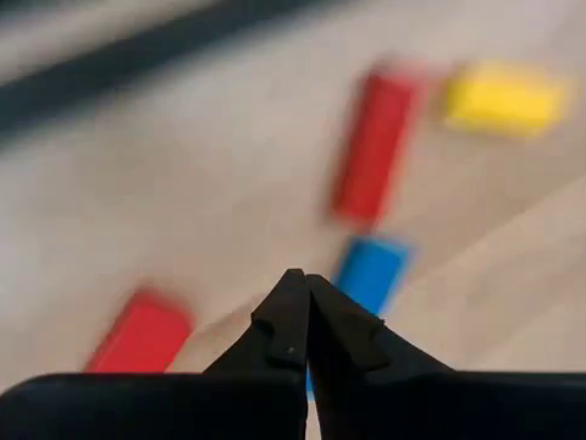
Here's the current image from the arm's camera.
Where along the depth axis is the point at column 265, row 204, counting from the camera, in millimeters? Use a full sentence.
Measured from the camera, the point at column 265, row 204 is 186 mm away.
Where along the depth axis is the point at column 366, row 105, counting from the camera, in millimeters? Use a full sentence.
Measured from the camera, the point at column 366, row 105 is 187 mm away.
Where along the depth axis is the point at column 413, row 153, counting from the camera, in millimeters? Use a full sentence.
Measured from the camera, the point at column 413, row 153 is 213 mm away.
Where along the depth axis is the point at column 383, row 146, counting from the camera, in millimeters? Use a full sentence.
Measured from the camera, the point at column 383, row 146 is 189 mm away.
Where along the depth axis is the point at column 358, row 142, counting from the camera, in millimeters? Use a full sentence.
Measured from the camera, the point at column 358, row 142 is 189 mm away.
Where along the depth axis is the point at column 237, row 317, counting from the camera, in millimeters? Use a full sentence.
Measured from the camera, the point at column 237, row 317 is 197 mm away.
